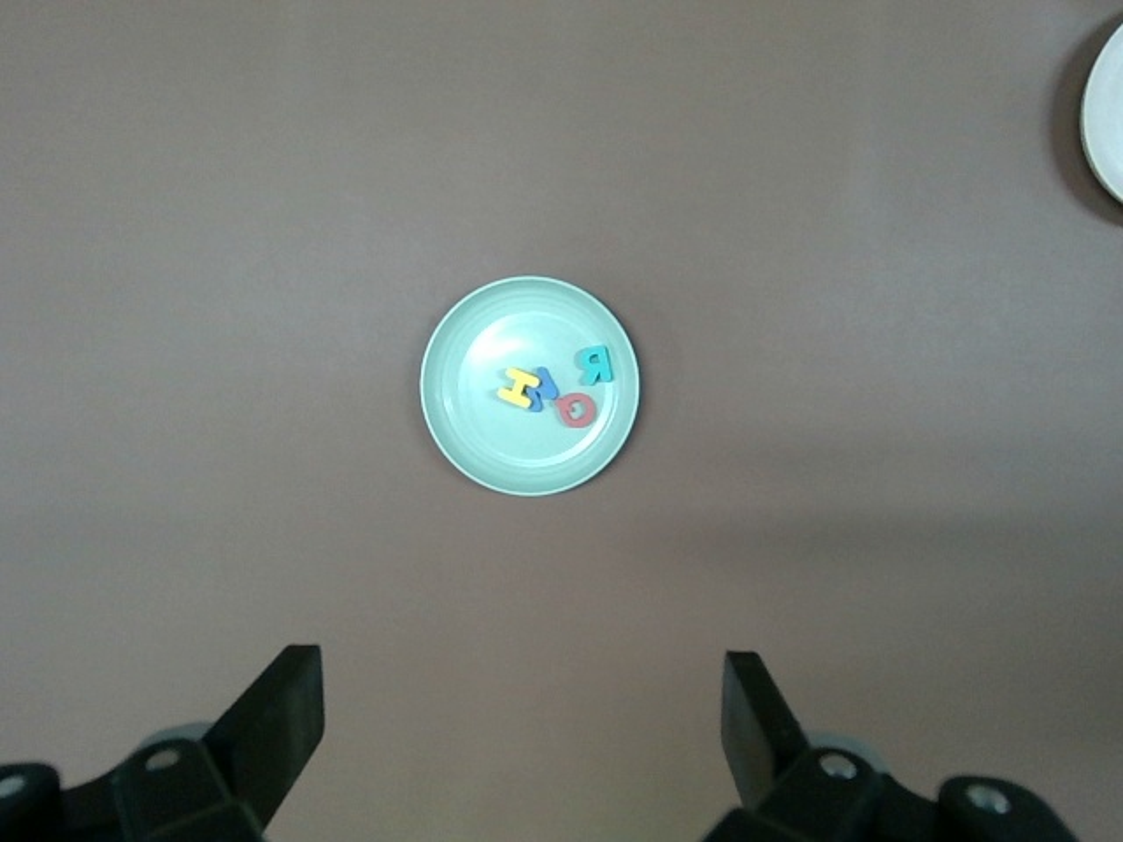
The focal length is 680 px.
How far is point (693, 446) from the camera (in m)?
0.646
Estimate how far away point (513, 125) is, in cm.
62.0
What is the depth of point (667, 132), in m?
0.618
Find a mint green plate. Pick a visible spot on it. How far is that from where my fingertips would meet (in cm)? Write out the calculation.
Where the fingertips would meet: at (524, 685), depth ≈ 16.4 cm
Mint green plate: at (520, 323), depth ≈ 63.2 cm
Forward = object depth − fingertip depth = 63.2 − 16.4 = 46.8 cm
Right of the fingertips ≈ -3.3 cm
Down from the fingertips ≈ -15.9 cm
Distance = √(forward² + right² + down²) = √(46.8² + (-3.3)² + (-15.9)²) = 49.5 cm
